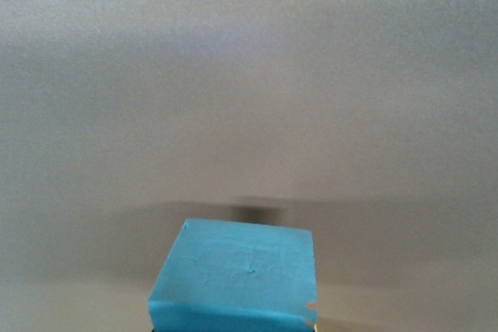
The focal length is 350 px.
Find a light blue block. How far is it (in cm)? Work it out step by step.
Location: (232, 302)
Edge pixels: (149, 307), (315, 323)
Apparent size = sqrt((315 - 149)^2 + (323 - 307)^2) = 167 px
True size ≈ 5.9 cm
Depth = focal length * true size / apparent size = 350 * 5.9 / 167 = 12.4 cm
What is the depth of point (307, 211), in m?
0.201
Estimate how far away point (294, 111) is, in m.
0.171
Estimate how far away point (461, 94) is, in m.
0.164
